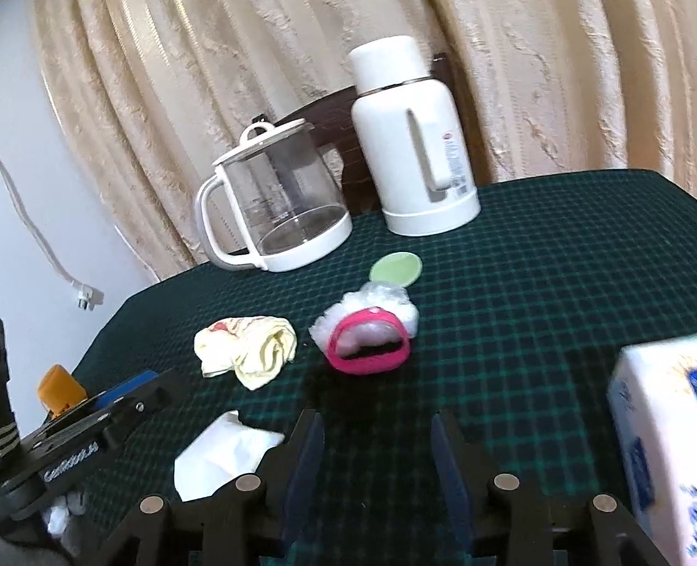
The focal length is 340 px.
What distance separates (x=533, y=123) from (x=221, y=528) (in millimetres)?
716

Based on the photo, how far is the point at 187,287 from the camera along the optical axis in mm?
581

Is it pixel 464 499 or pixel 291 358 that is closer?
pixel 464 499

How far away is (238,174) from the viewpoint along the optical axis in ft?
1.317

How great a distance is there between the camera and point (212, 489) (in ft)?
0.592

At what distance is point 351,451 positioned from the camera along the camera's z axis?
0.653 feet

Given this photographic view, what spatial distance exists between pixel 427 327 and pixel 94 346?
72.6 cm

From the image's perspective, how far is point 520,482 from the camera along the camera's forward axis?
0.206 feet

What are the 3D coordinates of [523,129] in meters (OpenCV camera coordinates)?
(0.326, -0.313, 0.549)

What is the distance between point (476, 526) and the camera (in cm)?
5.6

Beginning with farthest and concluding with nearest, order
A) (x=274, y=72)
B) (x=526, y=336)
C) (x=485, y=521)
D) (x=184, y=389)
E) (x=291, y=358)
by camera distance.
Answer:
(x=274, y=72), (x=291, y=358), (x=526, y=336), (x=184, y=389), (x=485, y=521)

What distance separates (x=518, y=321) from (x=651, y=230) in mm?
220

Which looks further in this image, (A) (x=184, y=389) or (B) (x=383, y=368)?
(B) (x=383, y=368)

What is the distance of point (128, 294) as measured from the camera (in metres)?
0.788

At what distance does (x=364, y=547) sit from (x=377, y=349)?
0.155 m

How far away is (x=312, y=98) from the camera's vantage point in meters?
0.606

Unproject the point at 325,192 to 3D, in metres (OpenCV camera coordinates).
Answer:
(-0.032, -0.120, 0.436)

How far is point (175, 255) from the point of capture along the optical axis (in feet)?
2.610

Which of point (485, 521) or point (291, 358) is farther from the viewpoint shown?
point (291, 358)

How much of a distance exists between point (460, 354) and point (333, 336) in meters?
0.094

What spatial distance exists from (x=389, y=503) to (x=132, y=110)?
807 millimetres

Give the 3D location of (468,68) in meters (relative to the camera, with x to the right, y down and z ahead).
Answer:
(0.174, -0.345, 0.429)

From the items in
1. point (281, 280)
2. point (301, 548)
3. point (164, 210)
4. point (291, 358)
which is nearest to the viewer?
point (301, 548)
